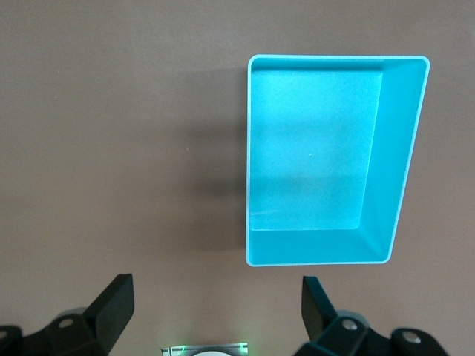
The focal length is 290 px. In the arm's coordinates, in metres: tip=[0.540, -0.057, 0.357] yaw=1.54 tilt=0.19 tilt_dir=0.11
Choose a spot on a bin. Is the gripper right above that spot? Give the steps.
Bin: at (401, 149)
Spot straight below the gripper: (225, 152)
Gap right in the picture ≈ 0.266 m
Gap up in the picture ≈ 0.019 m
Picture right, in the arm's axes = (cos(yaw), sin(yaw)) = (cos(1.54), sin(1.54)) = (0.031, 1.000)
Picture up, in the arm's axes = (-sin(yaw), cos(yaw)) = (-1.000, 0.031)
Move = gap right × picture right + gap up × picture up = 0.266 × (0.031, 1.000) + 0.019 × (-1.000, 0.031) = (-0.011, 0.267) m
Target = tip + move = (0.540, -0.057) + (-0.011, 0.267) = (0.529, 0.210) m
Length of the move = √((-0.011)² + 0.267²) = 0.267 m
Lined up (within 0.02 m)? 0.267 ≥ 0.02, so no
